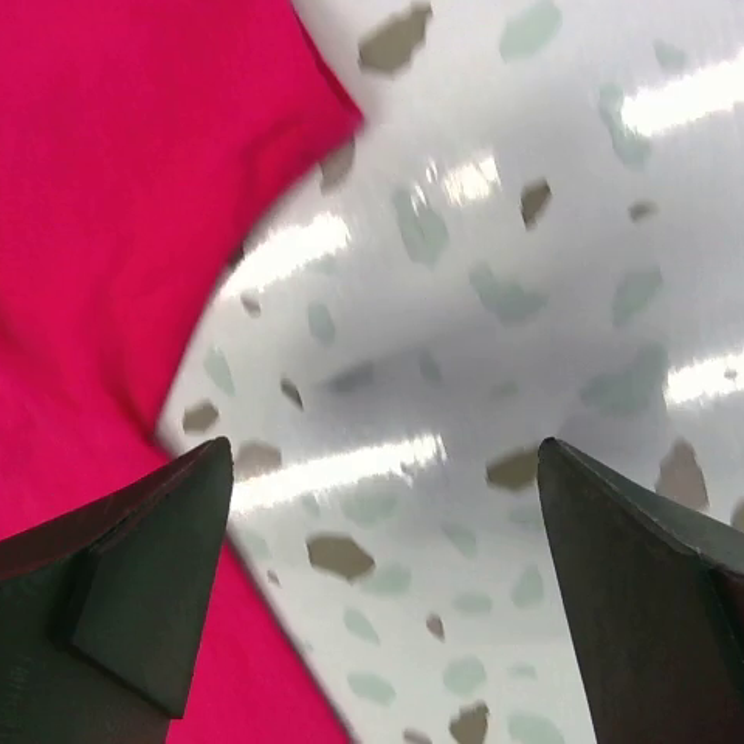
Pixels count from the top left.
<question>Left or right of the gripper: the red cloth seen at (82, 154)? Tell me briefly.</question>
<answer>Going by the photo, left.</answer>
